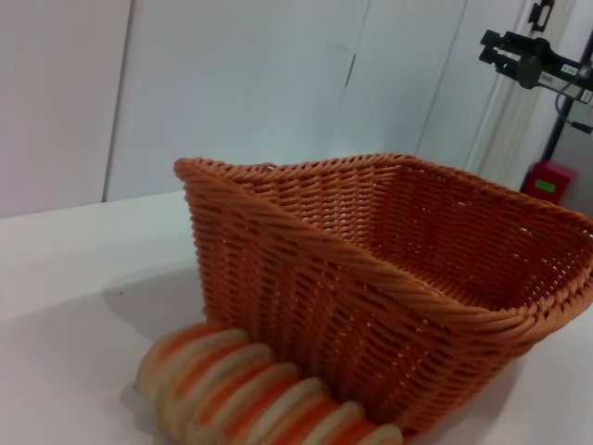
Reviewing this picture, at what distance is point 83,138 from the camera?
438 mm

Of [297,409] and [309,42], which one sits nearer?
[297,409]

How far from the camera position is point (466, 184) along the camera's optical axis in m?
0.47

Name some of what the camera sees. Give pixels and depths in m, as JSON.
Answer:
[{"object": "bread", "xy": [259, 399], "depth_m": 0.231}, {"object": "basket", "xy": [372, 277], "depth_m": 0.224}, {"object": "stand", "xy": [534, 55], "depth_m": 0.696}]

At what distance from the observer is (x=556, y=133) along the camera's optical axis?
2.40m

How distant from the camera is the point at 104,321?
0.32m

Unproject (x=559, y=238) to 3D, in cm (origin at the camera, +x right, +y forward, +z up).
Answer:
(19.7, 41.8, -1.0)

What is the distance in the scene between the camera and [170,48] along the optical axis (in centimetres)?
46.8

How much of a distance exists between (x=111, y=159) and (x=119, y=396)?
0.25m

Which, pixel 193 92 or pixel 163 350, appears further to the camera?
pixel 193 92

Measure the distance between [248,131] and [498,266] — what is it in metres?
0.29

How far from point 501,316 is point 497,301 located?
258 millimetres

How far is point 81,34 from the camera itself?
39.8 cm

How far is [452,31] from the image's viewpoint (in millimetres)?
926

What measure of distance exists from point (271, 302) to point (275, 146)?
401 millimetres

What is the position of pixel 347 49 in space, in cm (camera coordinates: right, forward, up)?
(7.0, 69.1, 21.4)

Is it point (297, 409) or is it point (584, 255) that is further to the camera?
point (584, 255)

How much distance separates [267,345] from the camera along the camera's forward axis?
0.945 feet
